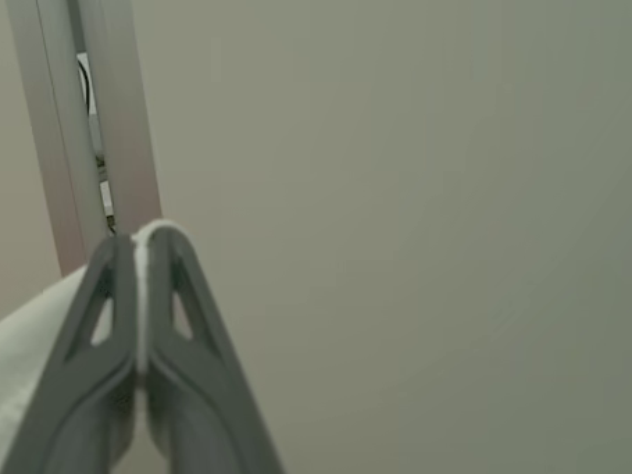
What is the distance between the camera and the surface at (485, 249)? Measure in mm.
About 451 mm from the camera.
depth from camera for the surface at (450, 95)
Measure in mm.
About 417 mm from the camera.
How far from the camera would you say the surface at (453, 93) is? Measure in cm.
Approximately 41.8 cm.
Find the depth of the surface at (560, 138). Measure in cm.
Somewhere near 43.5 cm.
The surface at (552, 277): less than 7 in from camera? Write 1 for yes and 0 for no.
0
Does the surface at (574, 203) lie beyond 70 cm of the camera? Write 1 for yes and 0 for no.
0
